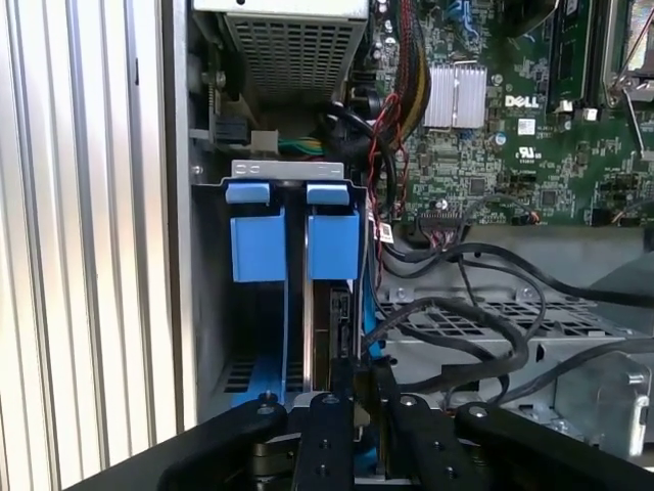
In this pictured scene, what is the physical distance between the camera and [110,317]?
31.0 cm

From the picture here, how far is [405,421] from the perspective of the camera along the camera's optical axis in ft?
0.314

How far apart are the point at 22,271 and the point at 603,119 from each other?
0.456 metres

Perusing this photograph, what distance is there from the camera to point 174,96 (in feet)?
0.462

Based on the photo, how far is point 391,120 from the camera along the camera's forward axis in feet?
0.777

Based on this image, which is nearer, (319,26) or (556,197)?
(319,26)

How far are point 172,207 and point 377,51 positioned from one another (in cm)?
20.1

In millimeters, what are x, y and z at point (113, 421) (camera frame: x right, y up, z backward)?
(-169, -136, -320)

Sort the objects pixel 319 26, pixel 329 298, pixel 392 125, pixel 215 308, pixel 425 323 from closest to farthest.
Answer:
pixel 319 26 < pixel 329 298 < pixel 215 308 < pixel 392 125 < pixel 425 323

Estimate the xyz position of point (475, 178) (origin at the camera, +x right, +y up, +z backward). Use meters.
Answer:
(0.113, 0.055, -0.305)

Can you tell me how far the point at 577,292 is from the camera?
293mm

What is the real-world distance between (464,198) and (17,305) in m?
0.347

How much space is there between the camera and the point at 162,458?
83 mm

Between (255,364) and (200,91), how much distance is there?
0.157 metres

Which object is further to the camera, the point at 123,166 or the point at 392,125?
the point at 123,166

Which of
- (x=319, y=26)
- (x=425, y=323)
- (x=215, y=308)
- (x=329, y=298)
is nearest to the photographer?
(x=319, y=26)

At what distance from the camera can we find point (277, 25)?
150 mm

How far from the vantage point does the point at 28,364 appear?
12.14 inches

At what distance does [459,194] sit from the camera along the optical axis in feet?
1.002

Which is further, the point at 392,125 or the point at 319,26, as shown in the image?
the point at 392,125

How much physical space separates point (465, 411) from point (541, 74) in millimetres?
291

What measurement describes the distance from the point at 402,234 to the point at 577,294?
0.134 m

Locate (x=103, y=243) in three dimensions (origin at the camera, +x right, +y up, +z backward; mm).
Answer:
(-168, 5, -303)
